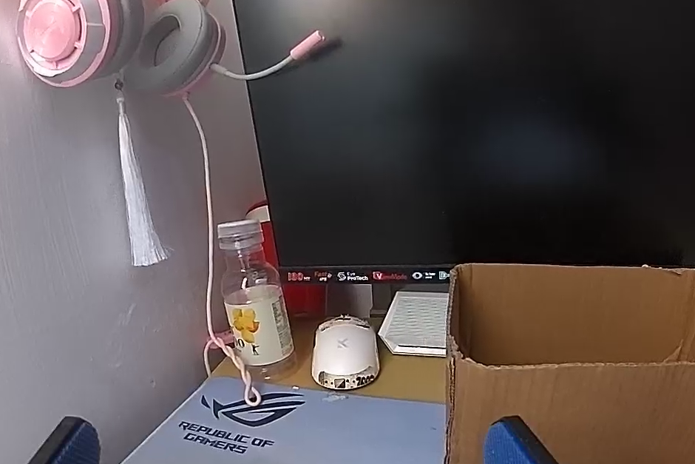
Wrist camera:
Prompt: Moving the bottle seen at (251, 287) and the headset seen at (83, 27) only sideways so that one eclipses the other as seen from the camera, which does the eclipsing, the headset or the bottle seen at (251, 287)?
Response: the headset

Prompt: Between saying the headset is on the photo's right and saying it is on the photo's left, which is accurate, the second or the first?
Response: the second

Prompt: If the gripper always grabs whichever remaining object is closest to the camera, would it grab the bottle seen at (251, 287) later than the headset?
Response: yes

Prompt: Copying the photo's arrangement of the bottle seen at (251, 287) and the headset onto a shelf, which side would the headset occupy, right or left?
Response: left

Prompt: Calling sorted(objects, key=lambda o: o.y) on pixel coordinates with y pointing down, which is first, the bottle seen at (251, 287) or the headset?
Response: the headset

